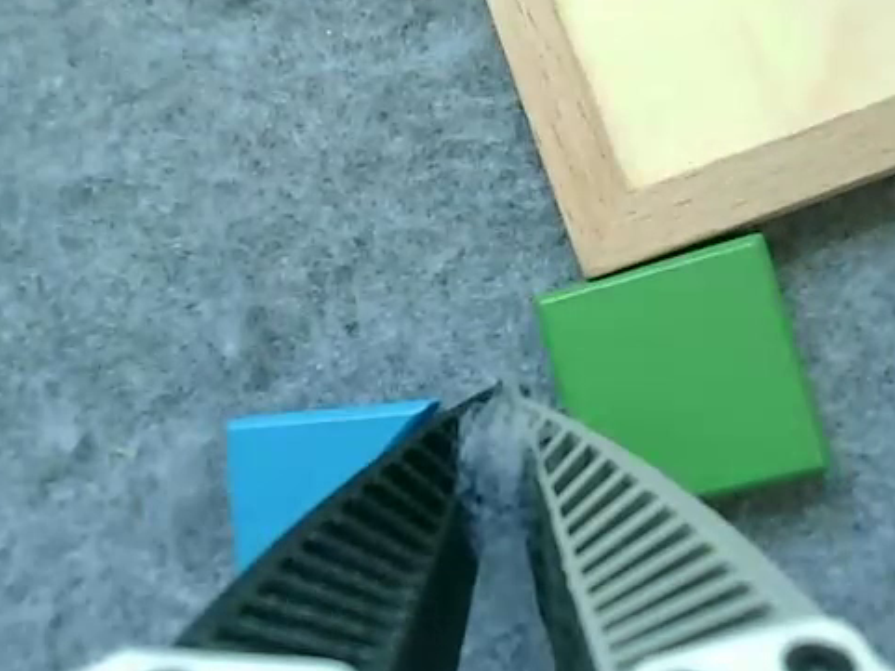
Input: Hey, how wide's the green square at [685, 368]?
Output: 33 mm
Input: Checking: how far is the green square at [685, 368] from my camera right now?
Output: 120 mm
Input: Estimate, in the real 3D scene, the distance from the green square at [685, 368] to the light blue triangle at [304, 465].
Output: 60 mm
